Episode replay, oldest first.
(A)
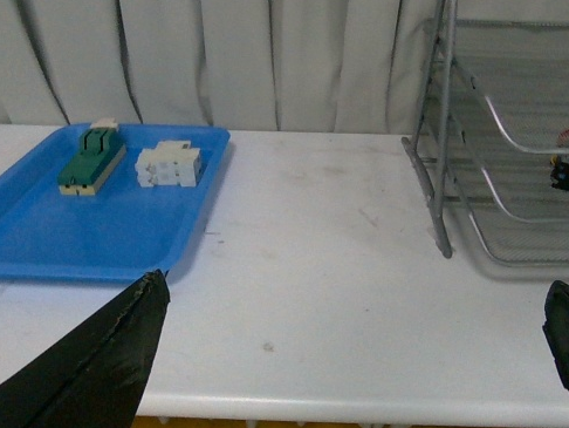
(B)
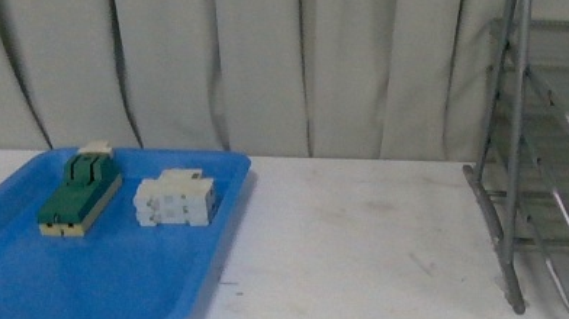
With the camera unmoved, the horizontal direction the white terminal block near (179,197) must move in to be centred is right.
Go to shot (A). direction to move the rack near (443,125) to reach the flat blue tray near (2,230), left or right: left
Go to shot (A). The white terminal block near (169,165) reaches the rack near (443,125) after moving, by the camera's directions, 33 cm to the right, 4 cm up and 11 cm back.
